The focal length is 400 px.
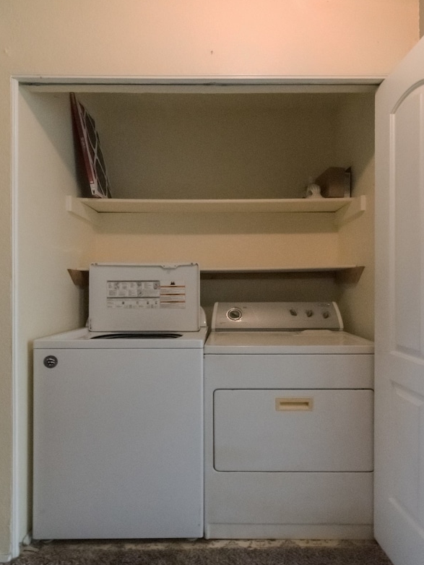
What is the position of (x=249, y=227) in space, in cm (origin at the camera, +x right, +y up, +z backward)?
(23, 33, -244)

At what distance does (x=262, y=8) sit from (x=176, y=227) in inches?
48.8

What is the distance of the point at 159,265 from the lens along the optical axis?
6.59ft

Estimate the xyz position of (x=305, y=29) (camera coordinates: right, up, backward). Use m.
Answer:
(0.35, 0.95, -1.49)

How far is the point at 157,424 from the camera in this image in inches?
62.4

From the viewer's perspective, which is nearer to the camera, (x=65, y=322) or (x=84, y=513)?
(x=84, y=513)

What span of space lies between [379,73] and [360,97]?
53 cm

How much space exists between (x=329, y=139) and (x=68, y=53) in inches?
62.5

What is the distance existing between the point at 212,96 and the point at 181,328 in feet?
4.34

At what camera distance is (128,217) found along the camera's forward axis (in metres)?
2.44

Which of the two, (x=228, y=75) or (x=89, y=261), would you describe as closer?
(x=228, y=75)

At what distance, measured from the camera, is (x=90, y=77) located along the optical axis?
1.50m

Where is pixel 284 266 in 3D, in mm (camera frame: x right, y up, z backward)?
(424, 95, -2342)

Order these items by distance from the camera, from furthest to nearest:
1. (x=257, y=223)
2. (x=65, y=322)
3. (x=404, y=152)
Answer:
(x=257, y=223) > (x=65, y=322) > (x=404, y=152)

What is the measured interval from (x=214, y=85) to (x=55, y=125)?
794mm

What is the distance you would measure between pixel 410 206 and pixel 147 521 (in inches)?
59.1

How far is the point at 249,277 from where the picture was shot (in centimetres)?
245

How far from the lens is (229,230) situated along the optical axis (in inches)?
95.9

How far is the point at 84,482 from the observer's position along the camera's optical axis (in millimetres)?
1588

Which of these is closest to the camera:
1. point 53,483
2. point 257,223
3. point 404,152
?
point 404,152

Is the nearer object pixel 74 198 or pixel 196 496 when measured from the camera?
pixel 196 496

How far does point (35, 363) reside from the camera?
1.59 metres

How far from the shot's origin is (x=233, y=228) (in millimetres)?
2437
